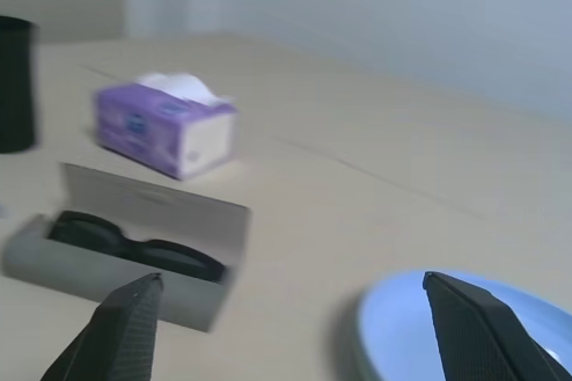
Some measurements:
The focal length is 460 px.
If the camera had to dodge the soft tissue wad, which way should it dodge, left or right?
Answer:
right
Which side of the frame should the arm head for if it wants to touch the soft tissue wad: right or left?
Answer:
left
